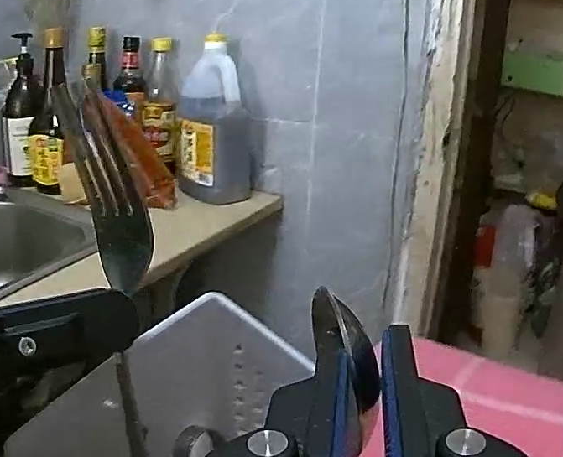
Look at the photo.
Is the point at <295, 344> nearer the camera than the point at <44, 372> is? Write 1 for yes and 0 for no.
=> 0
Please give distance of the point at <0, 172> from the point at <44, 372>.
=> 86.8 cm
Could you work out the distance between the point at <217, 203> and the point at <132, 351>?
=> 61.4 cm
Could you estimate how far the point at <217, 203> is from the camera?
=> 78.1 cm
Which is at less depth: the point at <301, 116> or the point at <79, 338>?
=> the point at <79, 338>
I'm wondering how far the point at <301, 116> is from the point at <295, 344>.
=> 40.7 cm
